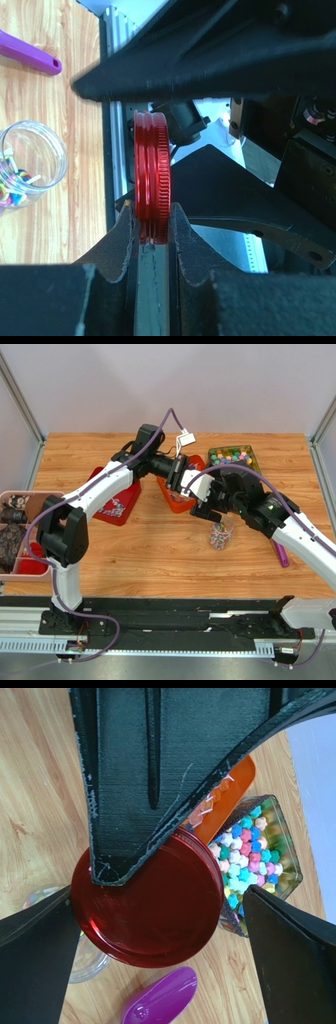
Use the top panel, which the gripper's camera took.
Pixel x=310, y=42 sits 89 mm from the camera.
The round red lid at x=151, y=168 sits 116 mm from the camera.
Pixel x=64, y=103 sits 466 mm from the camera.
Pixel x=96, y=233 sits 439 mm from the camera.
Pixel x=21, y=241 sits 345 mm from the camera.
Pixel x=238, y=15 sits 111 mm from the camera.
